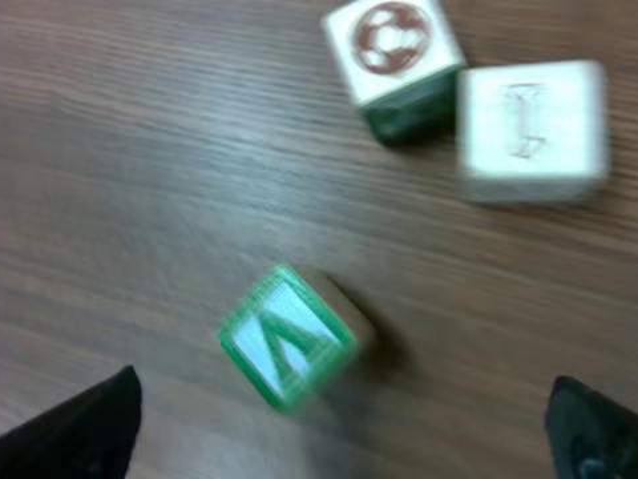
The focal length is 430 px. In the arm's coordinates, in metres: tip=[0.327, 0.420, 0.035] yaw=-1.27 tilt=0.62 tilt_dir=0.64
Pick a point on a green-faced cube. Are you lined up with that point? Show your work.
Green-faced cube: pixel (289, 331)
Where the gripper would land if lowered vertically: (377, 368)
Error right in the picture ~ -0.019 m
Error up in the picture ~ 0.013 m
Picture right, in the arm's axes = (cos(yaw), sin(yaw)) = (cos(-1.27), sin(-1.27)) = (0.296, -0.955)
Picture up, in the arm's axes = (-sin(yaw), cos(yaw)) = (0.955, 0.296)
Move = error right * picture right + error up * picture up = -0.019 * (0.296, -0.955) + 0.013 * (0.955, 0.296) = (0.007, 0.022) m
New position = tip + move = (0.327, 0.420) + (0.007, 0.022) = (0.334, 0.442) m
Distance to move = sqrt(0.007**2 + 0.022**2) = 0.023 m
Lined up (within 0.02 m)? 0.023 >= 0.02, so no
